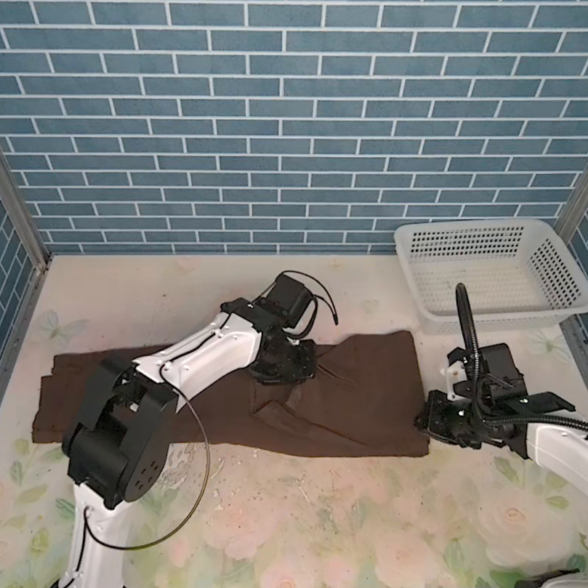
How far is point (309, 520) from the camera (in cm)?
86.0
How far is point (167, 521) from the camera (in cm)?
85.8
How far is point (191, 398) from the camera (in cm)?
60.8
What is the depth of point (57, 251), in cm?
126.3
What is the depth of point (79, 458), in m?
0.547
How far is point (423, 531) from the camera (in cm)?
85.2
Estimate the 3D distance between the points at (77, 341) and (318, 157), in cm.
61.3
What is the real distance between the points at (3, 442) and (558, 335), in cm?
109.2
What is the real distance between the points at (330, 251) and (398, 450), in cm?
51.7
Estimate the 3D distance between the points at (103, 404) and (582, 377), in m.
0.924
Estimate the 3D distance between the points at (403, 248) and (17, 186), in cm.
81.6
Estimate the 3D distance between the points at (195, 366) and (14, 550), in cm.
50.7
